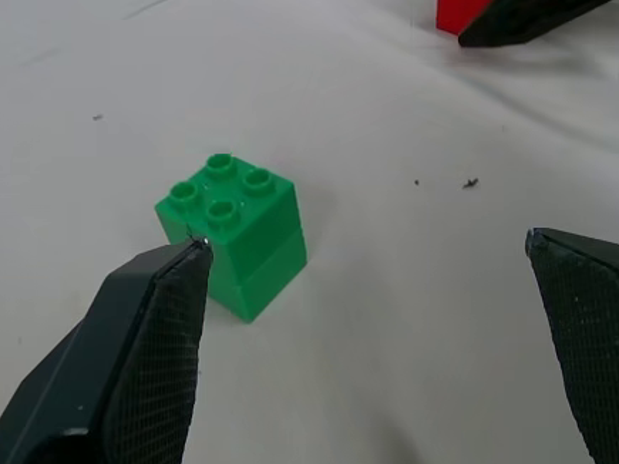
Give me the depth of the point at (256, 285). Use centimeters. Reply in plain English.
The range from the camera to the point at (256, 285) is 18.1 cm.
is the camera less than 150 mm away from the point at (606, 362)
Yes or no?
Yes.
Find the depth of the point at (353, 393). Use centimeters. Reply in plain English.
The distance from the camera to the point at (353, 393) is 15.9 cm.
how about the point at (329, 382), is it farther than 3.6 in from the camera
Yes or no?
Yes.
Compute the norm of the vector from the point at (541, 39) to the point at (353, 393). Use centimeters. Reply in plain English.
Between the point at (541, 39) and the point at (353, 393), the distance is 21.4 cm.
